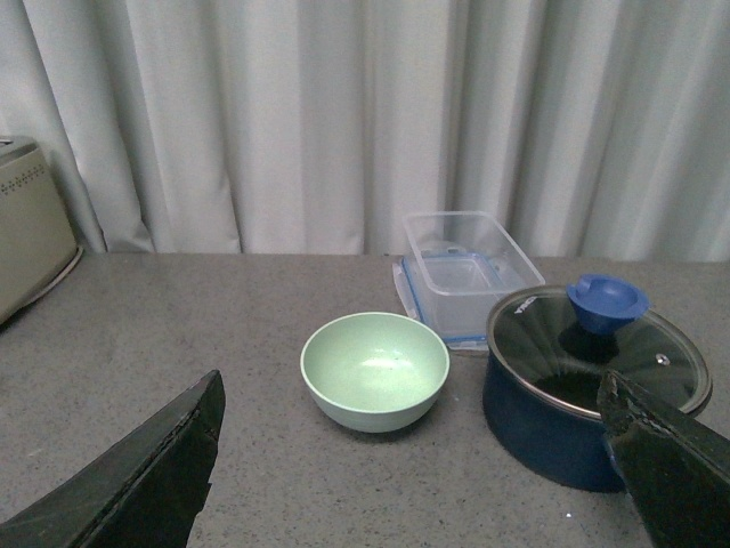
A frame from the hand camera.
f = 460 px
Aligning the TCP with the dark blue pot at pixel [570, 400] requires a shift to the right.
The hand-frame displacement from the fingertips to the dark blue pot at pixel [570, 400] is 134 mm to the right, 159 mm down and 154 mm forward.
